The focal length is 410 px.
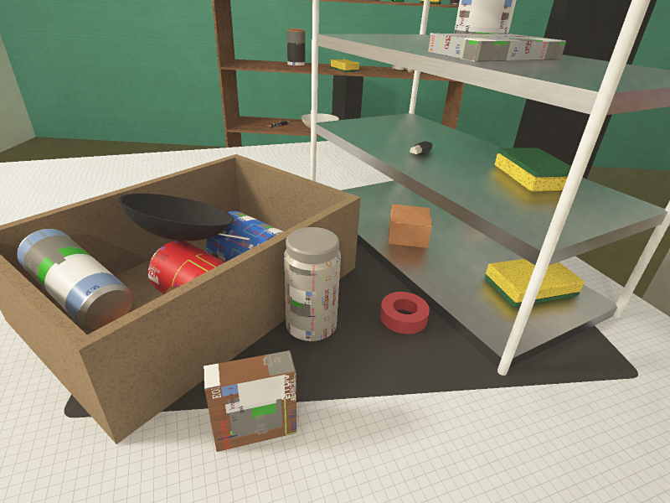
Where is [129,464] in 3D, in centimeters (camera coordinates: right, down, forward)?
(-18.1, 18.7, 36.1)

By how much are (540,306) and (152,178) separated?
0.801 m

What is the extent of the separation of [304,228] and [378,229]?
26.4 centimetres

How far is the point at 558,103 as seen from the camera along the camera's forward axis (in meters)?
0.342

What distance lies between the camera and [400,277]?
60.9 centimetres

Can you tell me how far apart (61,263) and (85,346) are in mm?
133

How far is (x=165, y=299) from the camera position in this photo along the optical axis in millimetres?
367

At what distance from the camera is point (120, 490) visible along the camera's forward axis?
34.1 centimetres

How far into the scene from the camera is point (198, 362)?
16.74 inches

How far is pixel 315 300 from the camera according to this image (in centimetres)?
45.7

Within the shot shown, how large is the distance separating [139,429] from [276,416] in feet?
0.447

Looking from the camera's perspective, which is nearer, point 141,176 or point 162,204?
point 162,204

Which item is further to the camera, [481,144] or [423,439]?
[481,144]

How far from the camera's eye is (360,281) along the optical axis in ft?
1.992

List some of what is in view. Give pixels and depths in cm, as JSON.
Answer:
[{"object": "jar", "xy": [311, 282], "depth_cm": 44.4}, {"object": "can", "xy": [74, 278], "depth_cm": 39.1}, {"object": "box", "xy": [409, 225], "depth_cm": 64.7}]

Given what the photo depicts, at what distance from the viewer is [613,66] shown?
29.6 centimetres

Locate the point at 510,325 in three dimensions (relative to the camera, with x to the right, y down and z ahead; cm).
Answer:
(22.0, 9.3, 51.2)

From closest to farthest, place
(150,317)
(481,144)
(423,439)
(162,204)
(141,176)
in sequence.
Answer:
(150,317)
(423,439)
(162,204)
(481,144)
(141,176)
